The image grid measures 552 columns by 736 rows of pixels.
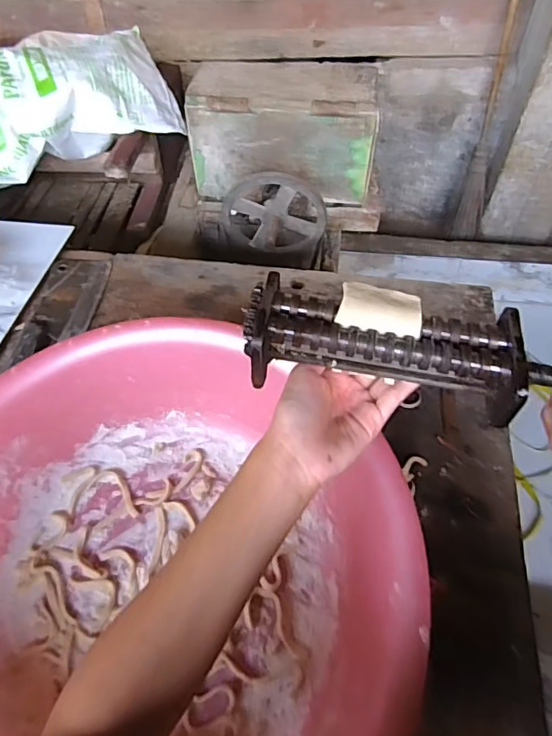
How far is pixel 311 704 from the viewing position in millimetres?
448

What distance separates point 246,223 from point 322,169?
18.5cm

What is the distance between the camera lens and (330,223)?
1.04 metres

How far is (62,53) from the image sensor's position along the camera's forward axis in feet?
3.68

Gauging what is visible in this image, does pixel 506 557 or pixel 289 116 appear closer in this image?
pixel 506 557

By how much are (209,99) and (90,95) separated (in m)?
0.42

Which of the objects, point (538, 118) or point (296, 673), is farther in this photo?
point (538, 118)

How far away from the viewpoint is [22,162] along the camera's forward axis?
114.2 cm

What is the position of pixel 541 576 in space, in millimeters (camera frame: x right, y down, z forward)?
(598, 446, 1310)

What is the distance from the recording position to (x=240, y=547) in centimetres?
35.3

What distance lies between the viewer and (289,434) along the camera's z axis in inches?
14.34

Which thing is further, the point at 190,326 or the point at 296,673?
the point at 190,326

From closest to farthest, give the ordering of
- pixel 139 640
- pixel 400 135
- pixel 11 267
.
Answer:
1. pixel 139 640
2. pixel 11 267
3. pixel 400 135

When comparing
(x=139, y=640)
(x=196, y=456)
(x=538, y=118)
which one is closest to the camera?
(x=139, y=640)

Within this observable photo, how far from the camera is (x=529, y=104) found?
1407mm

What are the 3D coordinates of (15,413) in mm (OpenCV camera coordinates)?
(-244, 37, 505)

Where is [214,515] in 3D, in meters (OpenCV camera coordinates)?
(-0.040, 0.089, 0.360)

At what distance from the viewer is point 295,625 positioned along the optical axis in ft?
1.63

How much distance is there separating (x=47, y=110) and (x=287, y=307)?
1.06 m

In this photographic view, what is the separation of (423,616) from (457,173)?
170.5 centimetres

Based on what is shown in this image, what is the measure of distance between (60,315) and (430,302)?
484mm

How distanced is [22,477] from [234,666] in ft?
0.83

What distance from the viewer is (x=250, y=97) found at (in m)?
0.88
